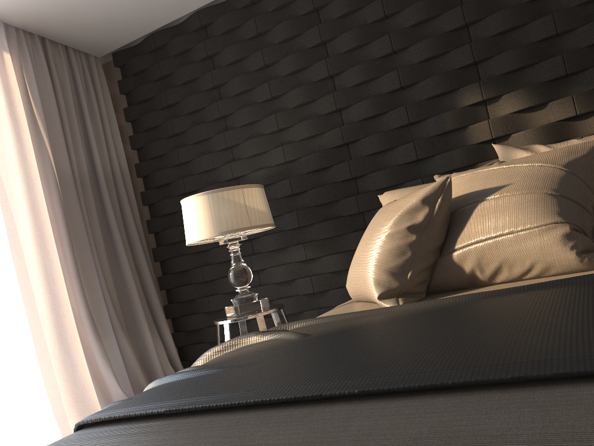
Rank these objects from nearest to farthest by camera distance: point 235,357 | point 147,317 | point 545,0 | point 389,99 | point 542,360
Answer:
point 542,360 → point 235,357 → point 545,0 → point 389,99 → point 147,317

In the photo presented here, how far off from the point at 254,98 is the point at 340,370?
255cm

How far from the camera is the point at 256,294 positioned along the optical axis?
2.77 meters

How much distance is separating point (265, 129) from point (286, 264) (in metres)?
0.83

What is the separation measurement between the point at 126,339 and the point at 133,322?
0.16 meters

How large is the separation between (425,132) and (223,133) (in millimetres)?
1318

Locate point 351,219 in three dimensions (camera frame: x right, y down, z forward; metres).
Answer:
(0.31, -0.02, 3.00)

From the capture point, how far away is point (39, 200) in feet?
10.2

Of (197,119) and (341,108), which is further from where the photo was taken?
(197,119)

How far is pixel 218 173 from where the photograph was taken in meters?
3.46

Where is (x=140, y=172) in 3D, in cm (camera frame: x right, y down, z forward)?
(-107, -35, 378)

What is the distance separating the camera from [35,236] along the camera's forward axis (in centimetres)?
310

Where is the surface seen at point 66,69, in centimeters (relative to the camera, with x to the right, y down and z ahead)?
(-147, -99, 358)

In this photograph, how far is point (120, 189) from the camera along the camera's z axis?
12.3 ft

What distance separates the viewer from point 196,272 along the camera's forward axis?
358 centimetres

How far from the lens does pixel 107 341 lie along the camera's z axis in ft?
10.7

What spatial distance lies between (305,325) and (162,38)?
2699 mm

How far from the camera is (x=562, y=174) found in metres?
1.58

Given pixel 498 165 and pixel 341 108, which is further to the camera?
pixel 341 108

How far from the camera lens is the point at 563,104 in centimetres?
236

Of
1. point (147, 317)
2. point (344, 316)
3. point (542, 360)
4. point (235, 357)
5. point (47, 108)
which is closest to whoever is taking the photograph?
point (542, 360)

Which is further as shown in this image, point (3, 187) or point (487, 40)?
point (3, 187)

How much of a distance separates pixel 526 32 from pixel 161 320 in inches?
111
